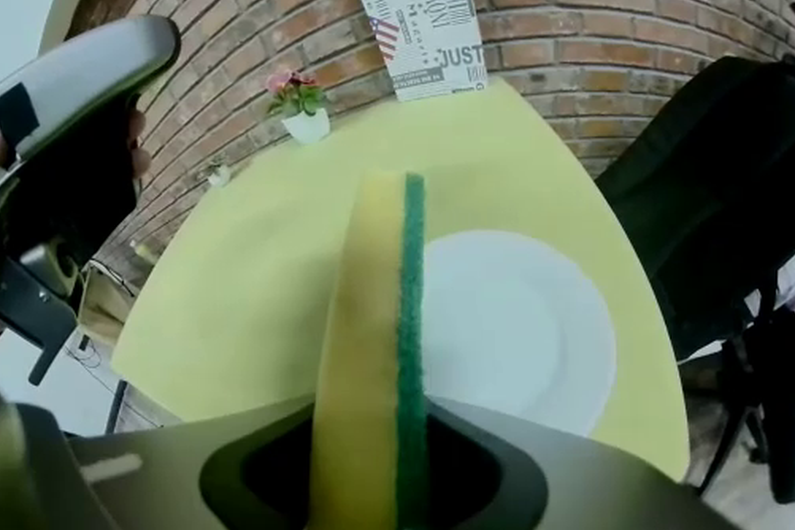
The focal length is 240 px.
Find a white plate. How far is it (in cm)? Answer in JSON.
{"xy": [518, 338], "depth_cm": 12.7}
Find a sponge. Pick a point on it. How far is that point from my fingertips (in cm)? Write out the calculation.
Where the fingertips would meet: pixel (365, 395), depth ≈ 10.7 cm
Sponge: pixel (370, 456), depth ≈ 6.9 cm
Forward = object depth − fingertip depth = 6.9 − 10.7 = -3.8 cm
Right of the fingertips ≈ 0.4 cm
Down from the fingertips ≈ 0.4 cm
Distance = √(forward² + right² + down²) = √((-3.8)² + 0.4² + 0.4²) = 3.8 cm
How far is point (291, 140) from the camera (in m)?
0.520
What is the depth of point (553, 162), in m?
0.194
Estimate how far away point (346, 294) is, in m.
0.097
